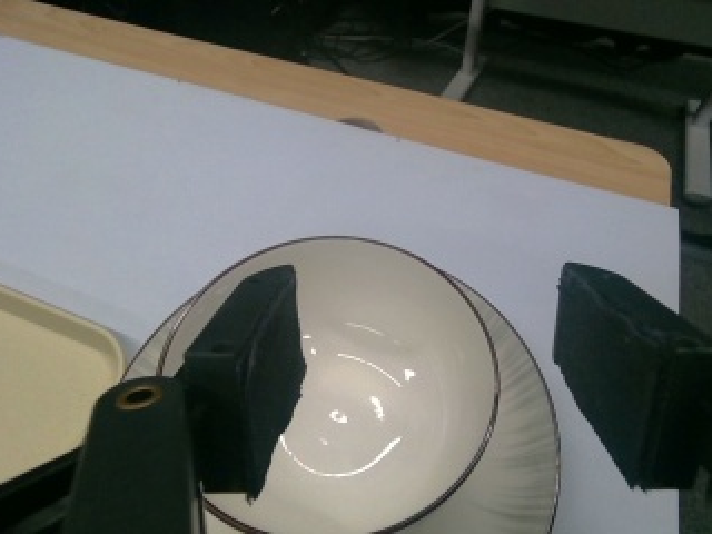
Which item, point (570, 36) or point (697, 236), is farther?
point (570, 36)

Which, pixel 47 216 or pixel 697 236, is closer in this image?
pixel 47 216

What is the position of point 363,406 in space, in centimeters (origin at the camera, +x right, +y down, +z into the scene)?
(0.4, 6.4, 22.2)

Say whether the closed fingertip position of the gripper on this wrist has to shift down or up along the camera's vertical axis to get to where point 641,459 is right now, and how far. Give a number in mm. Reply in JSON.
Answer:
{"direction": "down", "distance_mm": 23}

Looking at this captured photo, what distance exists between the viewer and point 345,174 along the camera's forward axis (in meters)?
0.338

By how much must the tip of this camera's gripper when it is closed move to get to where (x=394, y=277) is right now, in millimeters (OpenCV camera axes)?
(1, -2, 89)

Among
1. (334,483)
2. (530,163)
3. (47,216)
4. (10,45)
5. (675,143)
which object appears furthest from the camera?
(675,143)

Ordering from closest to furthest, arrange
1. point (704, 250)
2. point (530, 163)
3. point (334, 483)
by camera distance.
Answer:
1. point (334, 483)
2. point (530, 163)
3. point (704, 250)

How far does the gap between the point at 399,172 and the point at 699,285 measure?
97.0 centimetres

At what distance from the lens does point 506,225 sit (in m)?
0.304

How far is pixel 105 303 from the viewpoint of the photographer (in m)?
0.274

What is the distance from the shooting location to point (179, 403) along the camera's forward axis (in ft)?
0.212

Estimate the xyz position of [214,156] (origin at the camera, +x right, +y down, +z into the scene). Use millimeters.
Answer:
(-101, -79, 353)

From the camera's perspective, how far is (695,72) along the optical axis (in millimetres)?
1684

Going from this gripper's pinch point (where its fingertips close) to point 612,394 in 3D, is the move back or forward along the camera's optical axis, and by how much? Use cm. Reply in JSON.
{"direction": "back", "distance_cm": 3.3}

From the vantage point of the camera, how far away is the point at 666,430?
2.64 inches

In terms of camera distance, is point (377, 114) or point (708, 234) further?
point (708, 234)

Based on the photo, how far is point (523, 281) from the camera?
0.275 meters

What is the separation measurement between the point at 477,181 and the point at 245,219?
0.158 metres

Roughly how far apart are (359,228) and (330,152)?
0.079 meters

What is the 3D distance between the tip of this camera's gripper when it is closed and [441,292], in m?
0.079

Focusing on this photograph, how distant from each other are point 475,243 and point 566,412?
0.111 meters

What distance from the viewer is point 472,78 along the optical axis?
5.424 feet

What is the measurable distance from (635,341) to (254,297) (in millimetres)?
63

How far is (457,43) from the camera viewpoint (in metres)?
1.836

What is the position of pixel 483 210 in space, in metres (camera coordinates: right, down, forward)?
(0.084, -0.037, 0.313)

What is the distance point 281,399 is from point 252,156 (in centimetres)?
29.3
